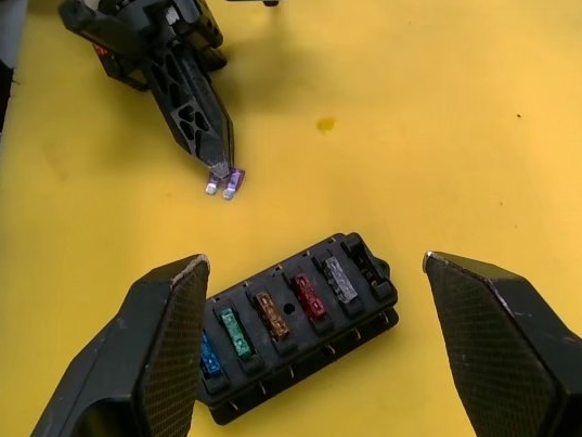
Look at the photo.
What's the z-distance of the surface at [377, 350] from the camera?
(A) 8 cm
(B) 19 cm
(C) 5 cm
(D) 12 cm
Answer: (B) 19 cm
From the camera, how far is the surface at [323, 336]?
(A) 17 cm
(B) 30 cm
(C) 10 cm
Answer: (A) 17 cm
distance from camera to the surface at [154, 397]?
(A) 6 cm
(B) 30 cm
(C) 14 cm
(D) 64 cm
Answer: (A) 6 cm
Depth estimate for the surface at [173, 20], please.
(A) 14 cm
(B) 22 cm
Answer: (B) 22 cm
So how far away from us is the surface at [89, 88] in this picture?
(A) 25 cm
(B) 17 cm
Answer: (A) 25 cm
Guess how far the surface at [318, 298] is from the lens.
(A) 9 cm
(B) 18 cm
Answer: (B) 18 cm
